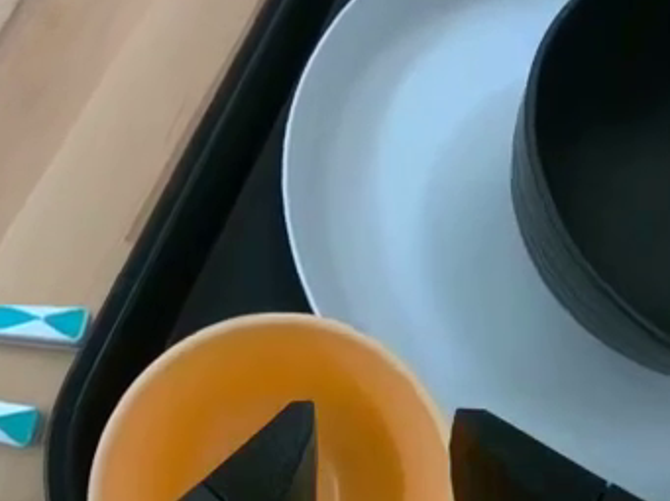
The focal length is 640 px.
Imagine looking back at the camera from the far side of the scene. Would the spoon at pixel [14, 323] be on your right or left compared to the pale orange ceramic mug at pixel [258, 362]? Right.
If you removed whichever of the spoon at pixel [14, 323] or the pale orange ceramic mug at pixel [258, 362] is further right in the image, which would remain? The spoon.
